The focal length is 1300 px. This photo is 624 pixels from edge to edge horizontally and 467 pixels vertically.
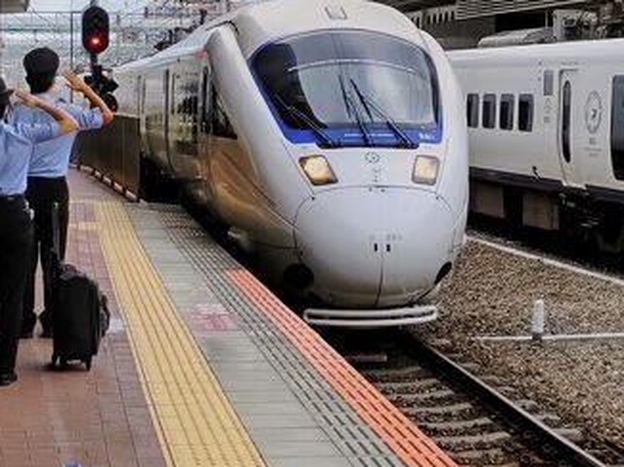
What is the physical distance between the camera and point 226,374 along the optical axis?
23.7 ft

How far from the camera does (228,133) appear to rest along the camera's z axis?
11179mm

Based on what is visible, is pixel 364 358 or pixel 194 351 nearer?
pixel 194 351

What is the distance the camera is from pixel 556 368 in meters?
10.6

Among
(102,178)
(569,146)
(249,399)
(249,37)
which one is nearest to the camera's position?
(249,399)

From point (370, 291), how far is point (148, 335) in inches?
89.2

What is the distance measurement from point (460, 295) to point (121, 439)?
8.51 meters

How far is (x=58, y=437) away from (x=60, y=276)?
142 cm

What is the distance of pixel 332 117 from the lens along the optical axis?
10.3 metres

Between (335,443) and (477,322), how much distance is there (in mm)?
6643

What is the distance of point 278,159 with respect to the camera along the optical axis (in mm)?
10141

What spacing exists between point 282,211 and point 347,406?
357 centimetres

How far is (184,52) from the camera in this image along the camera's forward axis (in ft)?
47.2

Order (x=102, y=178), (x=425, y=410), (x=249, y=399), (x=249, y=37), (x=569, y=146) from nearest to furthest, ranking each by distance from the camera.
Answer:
1. (x=249, y=399)
2. (x=425, y=410)
3. (x=249, y=37)
4. (x=569, y=146)
5. (x=102, y=178)

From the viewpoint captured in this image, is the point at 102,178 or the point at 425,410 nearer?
the point at 425,410

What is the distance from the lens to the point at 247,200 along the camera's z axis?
10755 millimetres

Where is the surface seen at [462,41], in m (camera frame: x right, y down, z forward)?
(3.98, -5.11, 34.52)

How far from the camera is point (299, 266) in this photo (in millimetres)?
9929

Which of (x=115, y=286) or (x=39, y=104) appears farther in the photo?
(x=115, y=286)

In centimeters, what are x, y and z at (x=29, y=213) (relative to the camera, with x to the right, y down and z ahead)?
(-147, -10, 667)

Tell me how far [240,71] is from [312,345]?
355 centimetres

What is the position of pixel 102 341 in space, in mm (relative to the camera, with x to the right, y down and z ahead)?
(-1272, 657, 7864)

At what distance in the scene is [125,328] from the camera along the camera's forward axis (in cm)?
835
